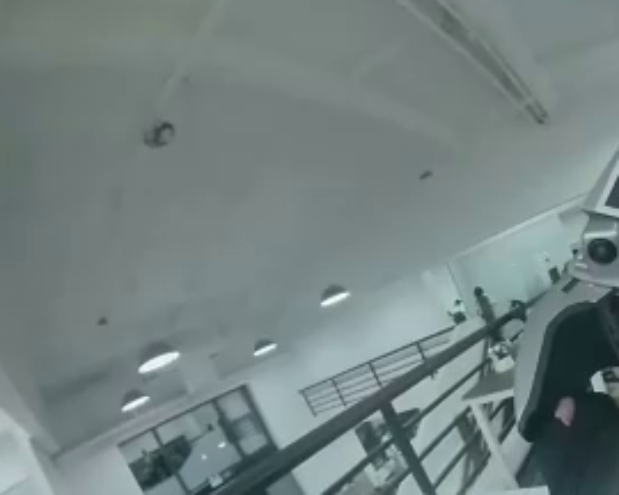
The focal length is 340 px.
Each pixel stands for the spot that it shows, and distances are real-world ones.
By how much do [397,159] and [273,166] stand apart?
4.898ft

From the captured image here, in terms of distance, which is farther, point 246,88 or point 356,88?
point 356,88

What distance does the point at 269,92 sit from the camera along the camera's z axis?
2.989 meters

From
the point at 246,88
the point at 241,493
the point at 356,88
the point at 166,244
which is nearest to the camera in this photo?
the point at 241,493

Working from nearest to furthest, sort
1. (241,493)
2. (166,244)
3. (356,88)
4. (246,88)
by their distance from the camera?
(241,493) → (246,88) → (356,88) → (166,244)

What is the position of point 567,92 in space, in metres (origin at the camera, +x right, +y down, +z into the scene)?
(2.879, -2.211, 3.637)

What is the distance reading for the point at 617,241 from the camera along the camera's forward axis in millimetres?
168

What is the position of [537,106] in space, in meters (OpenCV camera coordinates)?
(2.553, -1.964, 3.800)

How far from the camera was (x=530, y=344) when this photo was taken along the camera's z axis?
19.1cm

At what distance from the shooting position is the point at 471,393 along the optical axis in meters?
1.679

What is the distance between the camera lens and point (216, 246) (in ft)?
14.418

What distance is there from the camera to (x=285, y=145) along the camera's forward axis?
3553mm

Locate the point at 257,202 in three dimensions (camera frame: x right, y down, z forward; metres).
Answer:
(-0.545, -0.471, 4.095)

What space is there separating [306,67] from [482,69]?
1606mm

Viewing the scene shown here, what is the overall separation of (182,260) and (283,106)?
2063mm

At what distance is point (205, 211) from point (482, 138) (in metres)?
3.472

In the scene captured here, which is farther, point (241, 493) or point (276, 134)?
point (276, 134)

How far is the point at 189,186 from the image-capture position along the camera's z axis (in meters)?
3.510

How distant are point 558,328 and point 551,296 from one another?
0.097 ft

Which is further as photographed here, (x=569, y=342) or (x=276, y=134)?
(x=276, y=134)

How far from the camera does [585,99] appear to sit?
3.844 meters

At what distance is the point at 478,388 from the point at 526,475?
28.32 inches

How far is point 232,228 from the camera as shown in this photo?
167.63 inches
